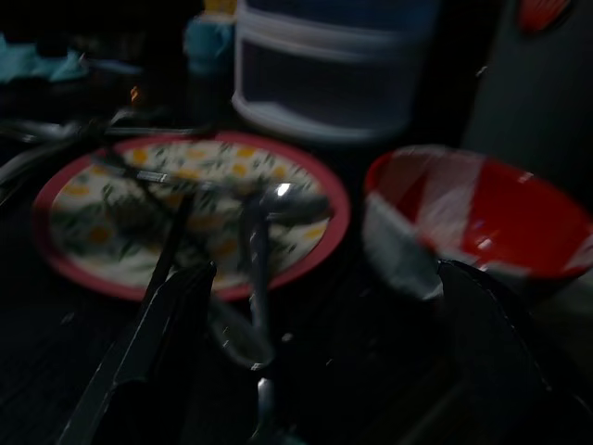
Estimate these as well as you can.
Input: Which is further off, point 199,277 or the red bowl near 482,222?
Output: The red bowl near 482,222, I'd say.
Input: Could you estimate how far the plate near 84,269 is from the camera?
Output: I'd estimate 20.2 cm.
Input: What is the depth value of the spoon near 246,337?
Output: Roughly 17.0 cm.
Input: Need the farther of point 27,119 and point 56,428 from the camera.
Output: Point 27,119, I'd say.
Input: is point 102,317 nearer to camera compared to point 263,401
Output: no
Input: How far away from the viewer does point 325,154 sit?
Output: It's roughly 40.5 cm from the lens.
